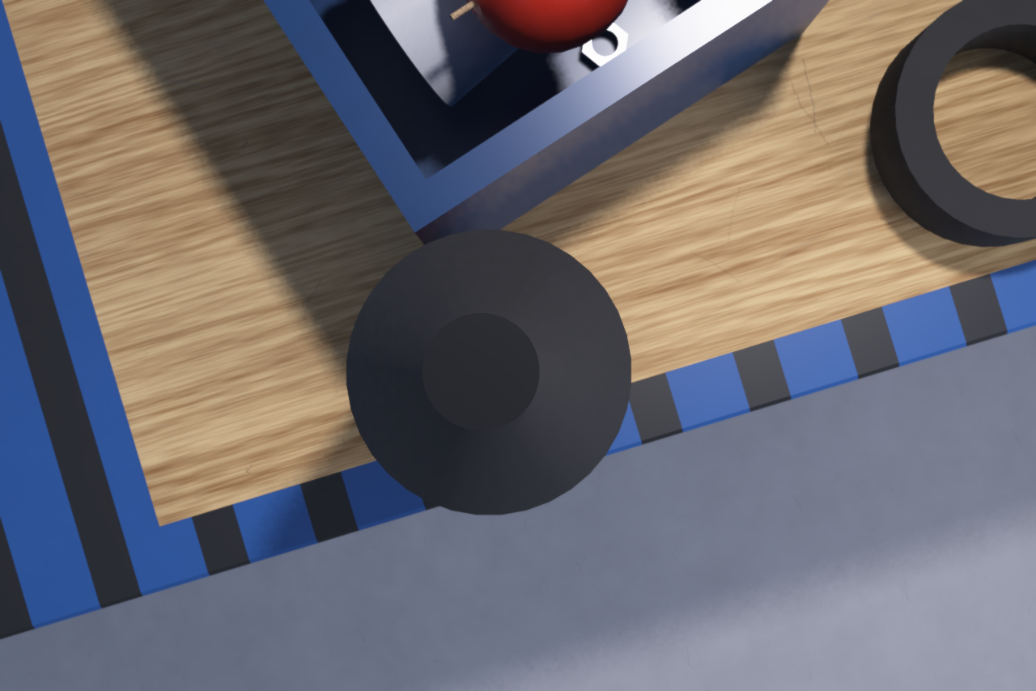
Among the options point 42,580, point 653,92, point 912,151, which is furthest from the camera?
point 42,580

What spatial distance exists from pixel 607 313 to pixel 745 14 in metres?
0.138

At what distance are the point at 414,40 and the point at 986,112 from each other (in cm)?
27.6

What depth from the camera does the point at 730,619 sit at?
60.33 inches

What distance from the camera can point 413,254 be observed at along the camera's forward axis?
0.460 meters

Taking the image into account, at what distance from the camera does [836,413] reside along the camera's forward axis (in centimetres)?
153.6

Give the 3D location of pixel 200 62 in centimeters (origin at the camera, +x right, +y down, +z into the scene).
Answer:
(-14.8, -13.2, 69.7)

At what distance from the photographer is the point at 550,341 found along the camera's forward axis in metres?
0.416

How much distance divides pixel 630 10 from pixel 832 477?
93.0 cm

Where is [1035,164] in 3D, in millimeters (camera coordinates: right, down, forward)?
(240, -84, 694)

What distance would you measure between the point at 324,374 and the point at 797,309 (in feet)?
0.724

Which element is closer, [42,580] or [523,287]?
[523,287]

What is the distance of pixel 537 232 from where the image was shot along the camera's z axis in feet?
2.278

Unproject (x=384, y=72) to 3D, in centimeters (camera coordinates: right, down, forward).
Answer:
(-6.2, -12.6, 69.3)

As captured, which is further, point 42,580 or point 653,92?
point 42,580

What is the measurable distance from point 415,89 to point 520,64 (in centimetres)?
5.0

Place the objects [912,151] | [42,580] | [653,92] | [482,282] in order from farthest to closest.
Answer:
1. [42,580]
2. [912,151]
3. [653,92]
4. [482,282]

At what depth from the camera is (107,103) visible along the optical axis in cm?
69.7

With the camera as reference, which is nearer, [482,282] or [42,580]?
[482,282]

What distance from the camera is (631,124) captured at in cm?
61.9

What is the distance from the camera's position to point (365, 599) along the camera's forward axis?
5.036 feet

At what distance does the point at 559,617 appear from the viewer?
1533 millimetres

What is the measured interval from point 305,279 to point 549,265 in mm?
269
